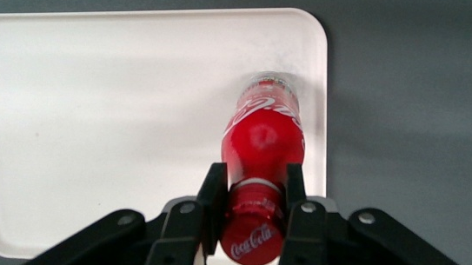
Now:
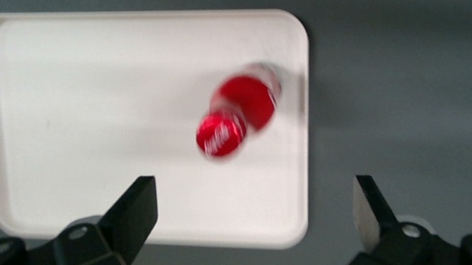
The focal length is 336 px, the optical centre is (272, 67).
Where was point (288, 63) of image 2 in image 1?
[304, 69]
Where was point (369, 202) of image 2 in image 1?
on the gripper
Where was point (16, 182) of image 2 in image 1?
[2, 199]
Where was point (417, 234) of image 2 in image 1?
on the gripper
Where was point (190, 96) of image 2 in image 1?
[193, 105]
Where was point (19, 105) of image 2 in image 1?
[5, 115]
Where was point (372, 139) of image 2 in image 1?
[401, 156]
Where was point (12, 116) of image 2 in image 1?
out of view
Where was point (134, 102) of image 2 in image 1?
[130, 112]
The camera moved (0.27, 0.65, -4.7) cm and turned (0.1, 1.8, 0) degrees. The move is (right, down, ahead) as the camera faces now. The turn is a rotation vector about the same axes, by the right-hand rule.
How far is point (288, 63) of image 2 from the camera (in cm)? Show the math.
In image 1: (304, 69)
Lens distortion: small
With the camera's turn undone = (304, 69) rotated by (-0.1, -1.8, 0) degrees = (293, 70)
Parallax in y = 70 − 63 = 7 px, too small to triangulate
Depth ≈ 36.7 cm
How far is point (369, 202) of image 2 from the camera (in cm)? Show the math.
In image 1: it moves with the camera, so can't triangulate
Depth ≈ 11.3 cm
